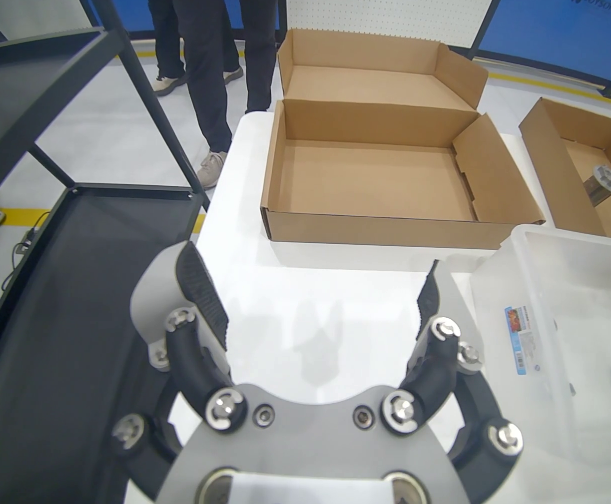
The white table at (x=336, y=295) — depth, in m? ~0.276 m
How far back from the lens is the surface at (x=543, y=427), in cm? ~16.1 cm
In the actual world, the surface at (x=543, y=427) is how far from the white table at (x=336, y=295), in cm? ~20.1 cm
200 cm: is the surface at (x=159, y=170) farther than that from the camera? nope
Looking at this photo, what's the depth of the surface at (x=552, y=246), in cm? ~23.0 cm
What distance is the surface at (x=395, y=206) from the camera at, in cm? ~34.3 cm
